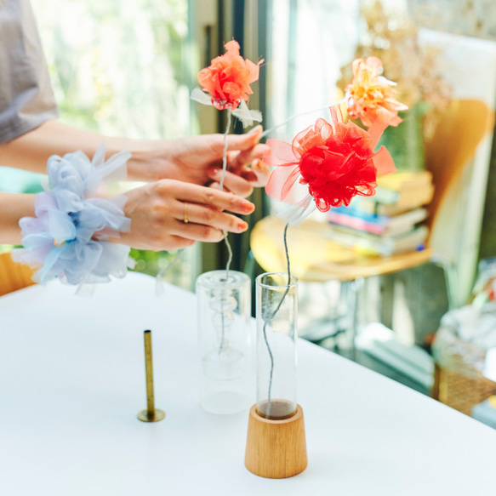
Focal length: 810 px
the blue sheer flower at (76,222) depth (from camera) ... 98 cm.
range the blue sheer flower at (76,222) to the gold metal stand at (150,396) ... 23 cm.
point-to-point distance the wooden cone stand at (276,446)–the clear glass vase at (276,345) ... 11 cm.
the wooden cone stand at (276,446) depth (from camera) ... 86 cm.
depth to the clear glass vase at (276,345) ... 87 cm.
the gold metal stand at (150,396) range from camera ... 96 cm.
